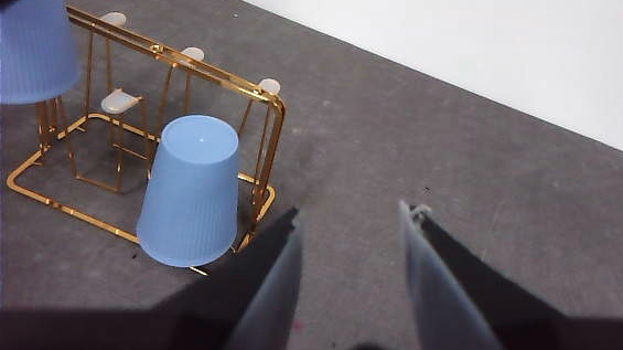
[request] my fingertips and the upside-down blue cup at (33, 25), less than 50cm apart? Reply YES or NO.
[reply] YES
